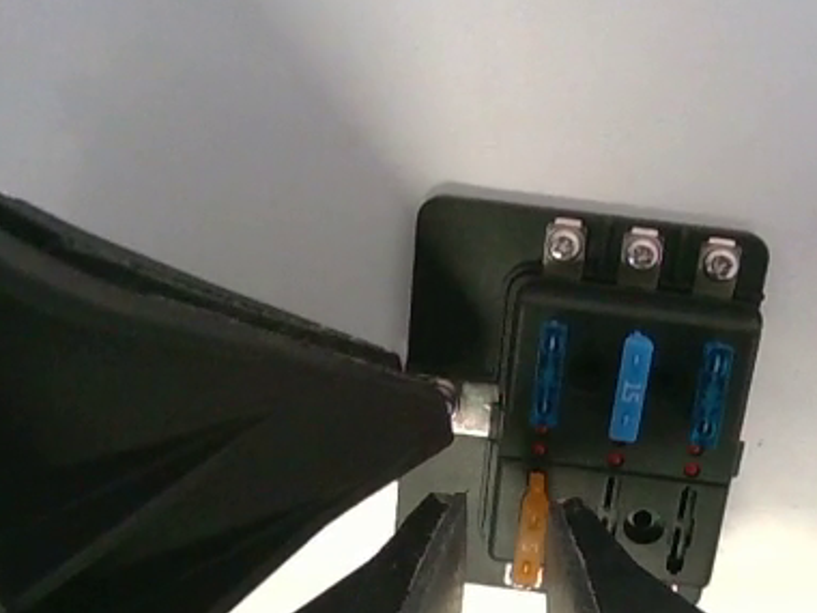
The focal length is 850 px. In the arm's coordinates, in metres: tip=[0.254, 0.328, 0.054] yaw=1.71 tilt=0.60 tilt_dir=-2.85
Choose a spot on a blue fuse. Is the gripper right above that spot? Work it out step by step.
Blue fuse: at (631, 394)
Going straight down, the gripper lands at: (514, 437)
Gap right in the image ≈ 0.025 m
Gap up in the image ≈ 0.017 m
Image right, in the arm's axes = (cos(yaw), sin(yaw)) = (cos(1.71), sin(1.71)) = (-0.139, 0.990)
Image up, in the arm's axes = (-sin(yaw), cos(yaw)) = (-0.990, -0.139)
Move = gap right × image right + gap up × image up = 0.025 × (-0.139, 0.990) + 0.017 × (-0.990, -0.139) = (-0.020, 0.022) m
Goal = tip + move = (0.254, 0.328) + (-0.020, 0.022) = (0.234, 0.350) m
Length of the move = √((-0.020)² + 0.022²) = 0.030 m
Lined up (within 0.02 m)? 0.030 ≥ 0.02, so no
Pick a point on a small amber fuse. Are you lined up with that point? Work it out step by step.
Small amber fuse: at (525, 573)
Going straight down, the gripper lands at: (514, 437)
Gap right in the image ≈ 0.003 m
Gap up in the image ≈ -0.027 m
Image right, in the arm's axes = (cos(yaw), sin(yaw)) = (cos(1.71), sin(1.71)) = (-0.139, 0.990)
Image up, in the arm's axes = (-sin(yaw), cos(yaw)) = (-0.990, -0.139)
Move = gap right × image right + gap up × image up = 0.003 × (-0.139, 0.990) + (-0.027) × (-0.990, -0.139) = (0.026, 0.007) m
Goal = tip + move = (0.254, 0.328) + (0.026, 0.007) = (0.280, 0.335) m
Length of the move = √(0.026² + 0.007²) = 0.027 m
Lined up (within 0.02 m)? 0.027 ≥ 0.02, so no
